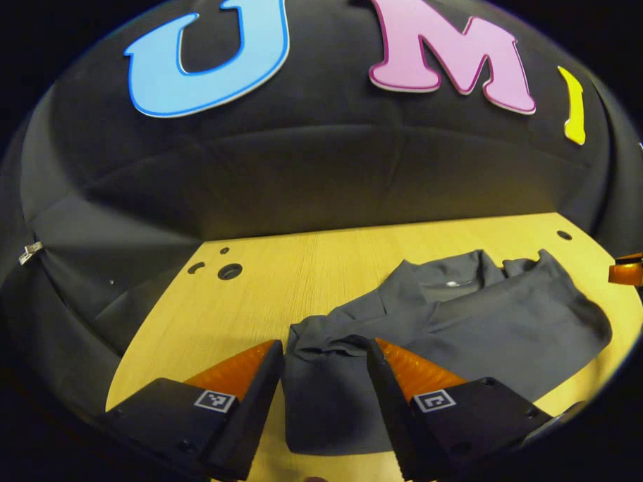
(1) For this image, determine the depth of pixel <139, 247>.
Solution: 440 millimeters or so.
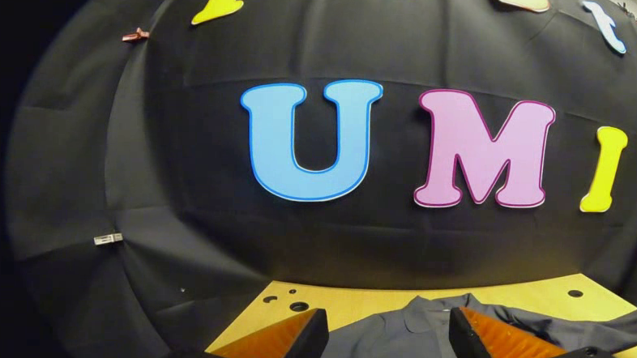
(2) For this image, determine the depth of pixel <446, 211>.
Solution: 565 millimeters or so.
